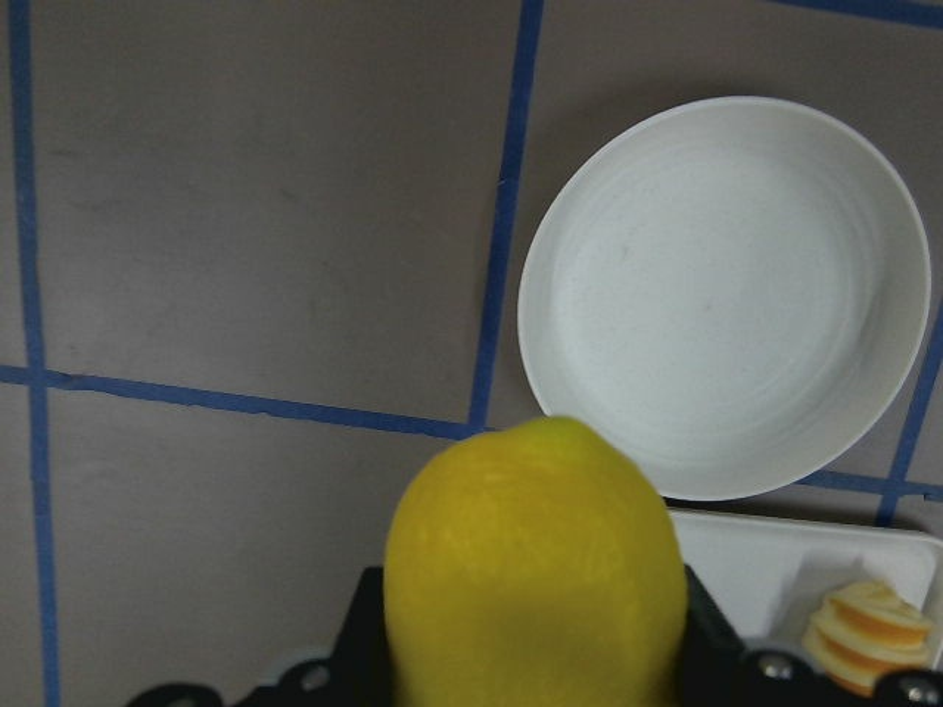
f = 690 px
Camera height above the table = 34.6 centimeters.
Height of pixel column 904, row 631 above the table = 3.6 centimeters.
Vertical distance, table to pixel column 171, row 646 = 0.0 centimeters.
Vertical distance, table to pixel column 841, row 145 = 1.6 centimeters.
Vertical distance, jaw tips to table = 20.8 centimeters.
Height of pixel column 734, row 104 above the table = 2.0 centimeters.
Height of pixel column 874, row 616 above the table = 3.1 centimeters.
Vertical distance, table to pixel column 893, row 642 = 3.9 centimeters.
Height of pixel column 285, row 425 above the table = 0.0 centimeters.
